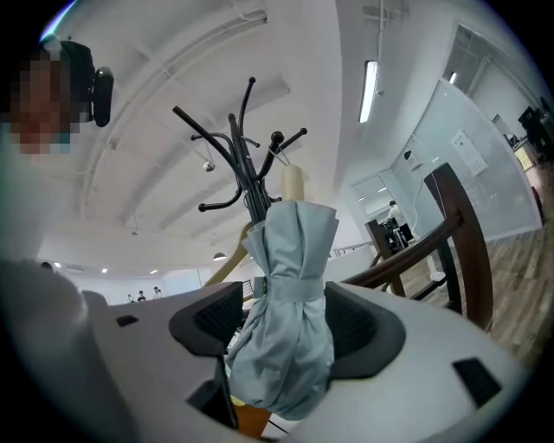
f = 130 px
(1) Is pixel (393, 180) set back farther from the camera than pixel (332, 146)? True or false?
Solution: True
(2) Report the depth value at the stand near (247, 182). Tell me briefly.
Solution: Looking through the camera, the stand near (247, 182) is about 0.26 meters away.
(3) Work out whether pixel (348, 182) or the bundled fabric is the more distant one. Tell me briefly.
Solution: For pixel (348, 182) versus the bundled fabric, the deeper object is pixel (348, 182).
